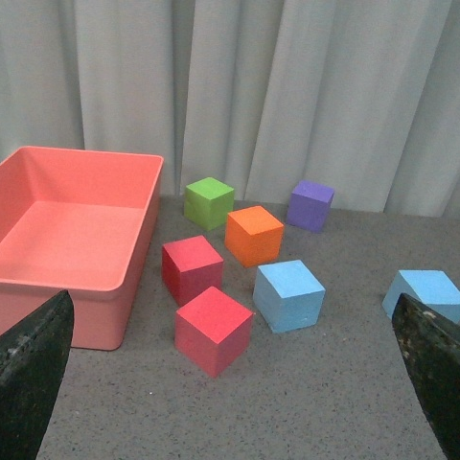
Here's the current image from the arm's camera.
- Hey, is the blue block at (287, 294) within 0.7 meters of your fingertips right now?
[A] No
[B] Yes
- [B]
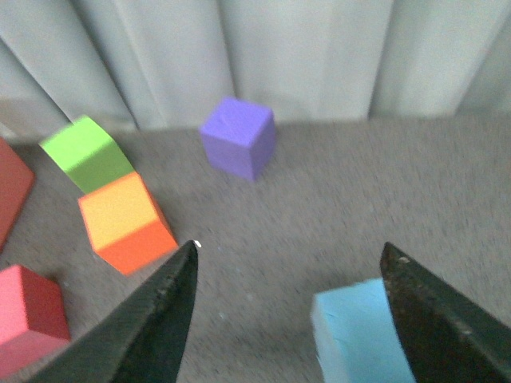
- Hey, is the purple cube at (238, 131) within 0.39 meters of your fingertips right now?
[A] No
[B] Yes
- [B]
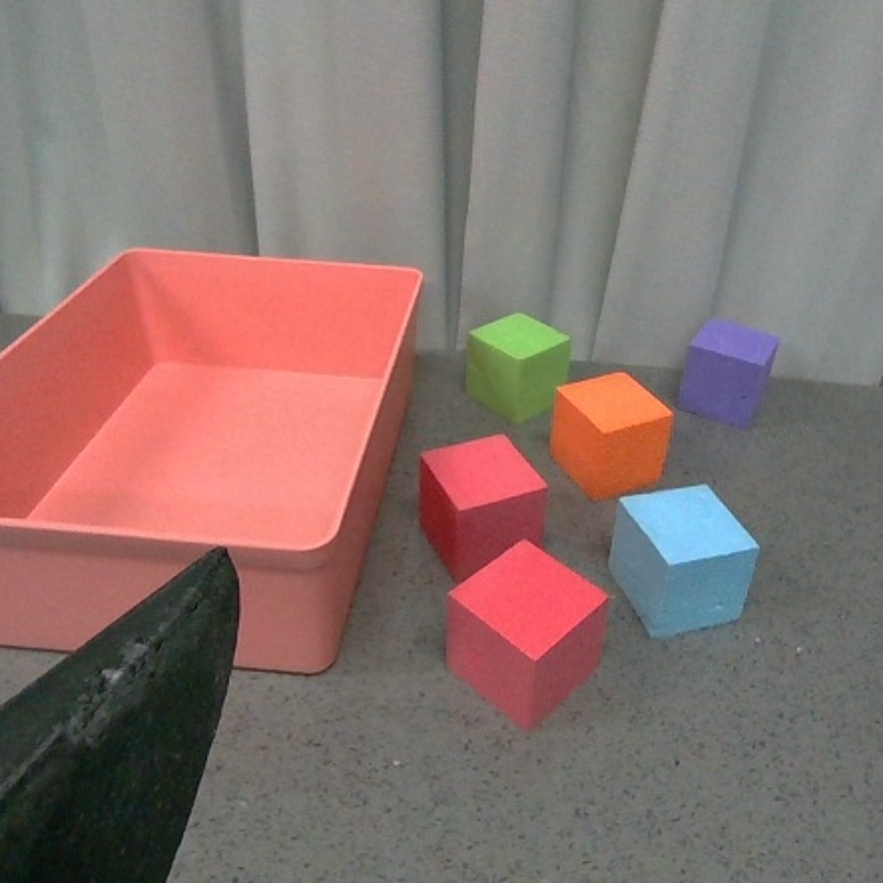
- Hey, is the blue block at (680, 561) within 0.15 meters of your fingertips right now?
[A] No
[B] Yes
- [A]
